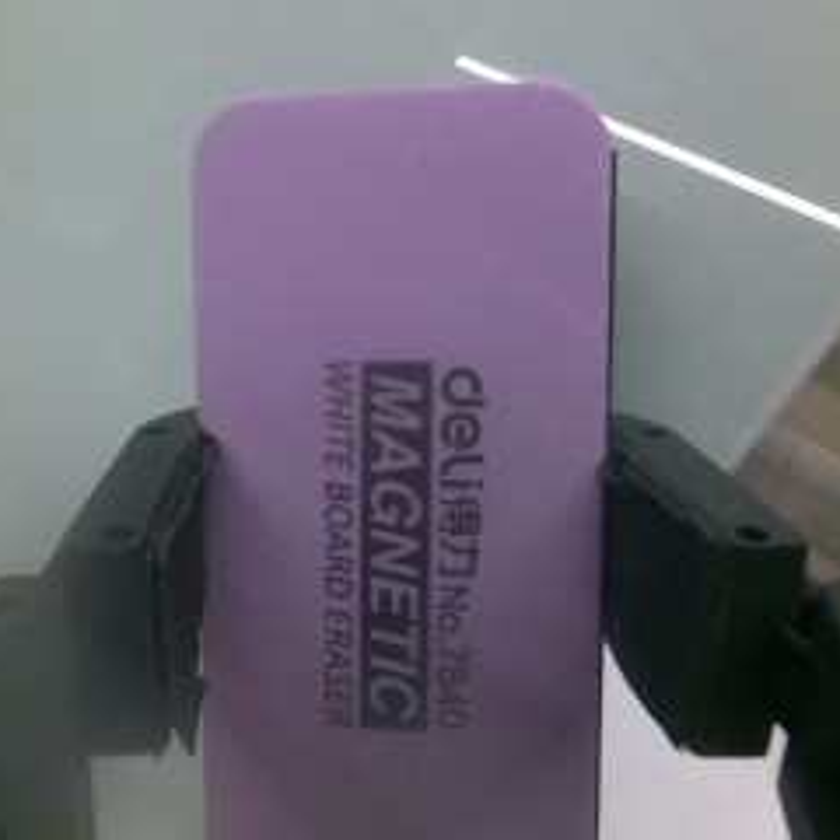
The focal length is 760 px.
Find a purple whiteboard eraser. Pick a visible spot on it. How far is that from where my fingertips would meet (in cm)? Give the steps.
Where the fingertips would meet: at (387, 463), depth ≈ 11.2 cm
Purple whiteboard eraser: at (404, 208), depth ≈ 8.4 cm
Forward = object depth − fingertip depth = 8.4 − 11.2 = -2.8 cm
Right of the fingertips ≈ 0.0 cm
Down from the fingertips ≈ -3.0 cm
Straight-line distance = √(forward² + right² + down²) = √((-2.8)² + 0.0² + (-3.0)²) = 4.1 cm
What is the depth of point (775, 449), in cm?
136.6
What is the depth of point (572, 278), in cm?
8.3
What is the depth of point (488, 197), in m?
0.083
